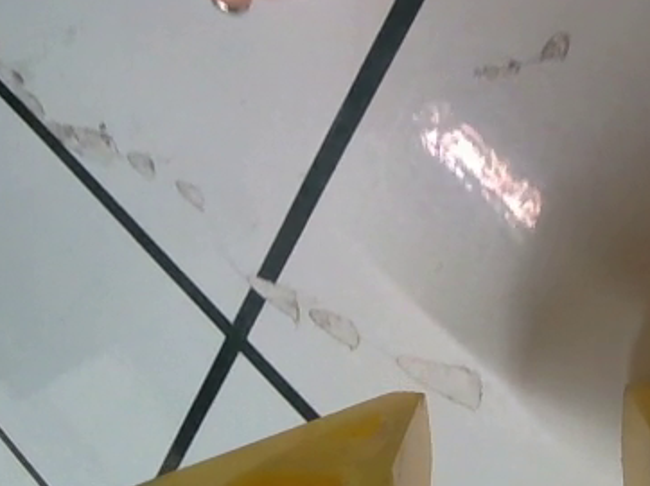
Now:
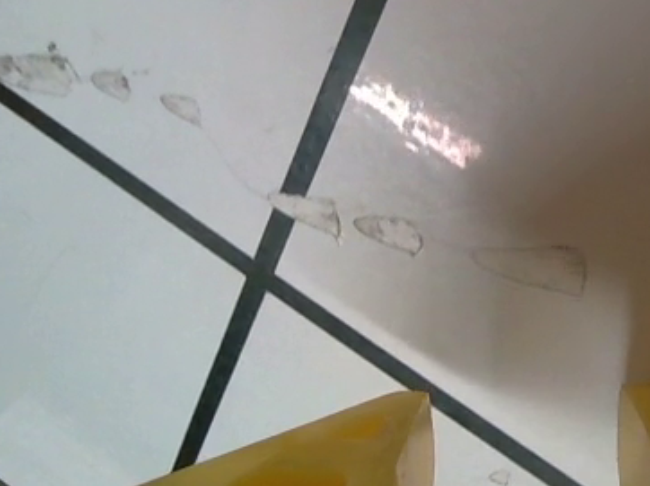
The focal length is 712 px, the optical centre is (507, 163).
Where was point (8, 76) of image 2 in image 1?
[68, 140]
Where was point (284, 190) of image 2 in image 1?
[260, 275]
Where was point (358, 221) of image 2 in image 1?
[312, 312]
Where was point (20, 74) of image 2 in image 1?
[77, 141]
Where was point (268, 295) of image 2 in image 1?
[240, 354]
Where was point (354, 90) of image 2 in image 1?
[317, 210]
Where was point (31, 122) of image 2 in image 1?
[81, 180]
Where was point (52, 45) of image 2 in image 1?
[103, 125]
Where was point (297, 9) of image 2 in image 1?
[281, 139]
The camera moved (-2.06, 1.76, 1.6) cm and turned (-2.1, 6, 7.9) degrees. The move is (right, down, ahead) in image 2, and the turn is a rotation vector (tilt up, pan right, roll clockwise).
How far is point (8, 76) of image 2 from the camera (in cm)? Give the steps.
Same point in image 1: (68, 140)
Lens distortion: too large to triangulate
Estimated depth ≈ 11.3 cm
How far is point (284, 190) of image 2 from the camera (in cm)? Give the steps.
Same point in image 1: (260, 275)
Lens distortion: small
Without the rotation = (260, 275) rotated by (2.1, -6, -7.9) degrees = (192, 292)
Shift in y = 292 - 190 = 102 px
Pixels from centre = 292 - 163 = 129 px
Depth = (focal length · move down - pixels from centre · move ahead) / shift = (712 · 1.76 - 129 · 1.6) / 102 = (1253.12 - 206.4) / 102 = 1046.72 / 102 = 10.3 cm
